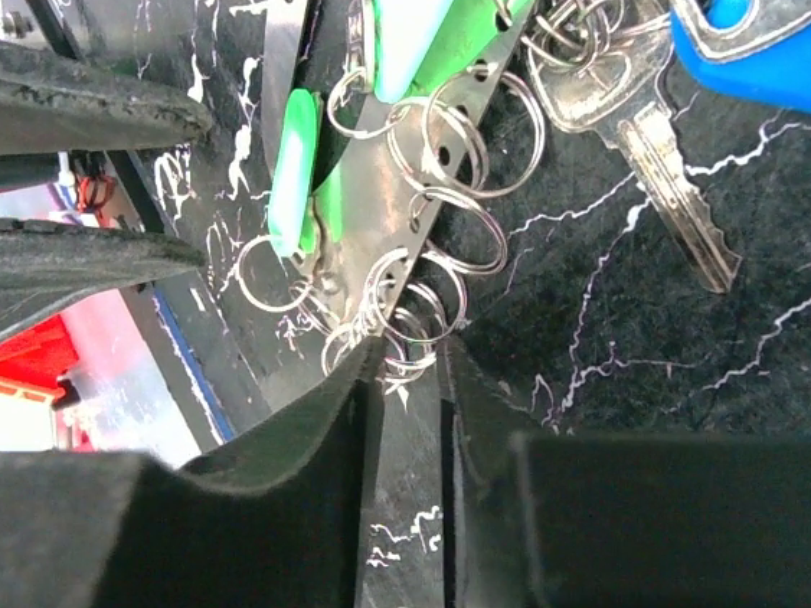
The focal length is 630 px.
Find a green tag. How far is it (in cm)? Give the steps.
Pixel: (291, 225)
Opposite edges: (289, 256), (297, 90)
Apparent size = sqrt((297 - 289)^2 + (256 - 90)^2) = 166 px
Real size: about 4.7 cm
Depth = focal length * real size / apparent size = 630 * 4.7 / 166 = 17.8 cm
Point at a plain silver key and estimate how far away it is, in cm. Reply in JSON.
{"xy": [605, 100], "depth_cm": 10.2}
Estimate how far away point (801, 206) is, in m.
0.086
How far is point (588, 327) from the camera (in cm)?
12.1
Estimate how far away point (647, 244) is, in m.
0.106
